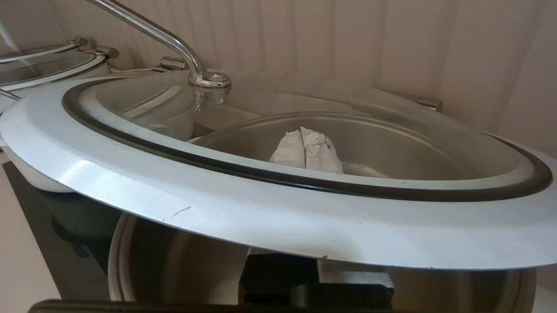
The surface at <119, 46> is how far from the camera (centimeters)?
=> 91.9 cm
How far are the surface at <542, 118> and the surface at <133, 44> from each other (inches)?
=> 37.8 in
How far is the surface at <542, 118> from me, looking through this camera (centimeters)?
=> 28.2 cm
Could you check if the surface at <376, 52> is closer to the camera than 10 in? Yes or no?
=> no
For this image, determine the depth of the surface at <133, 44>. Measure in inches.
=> 33.3 in
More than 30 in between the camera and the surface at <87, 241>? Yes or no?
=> no
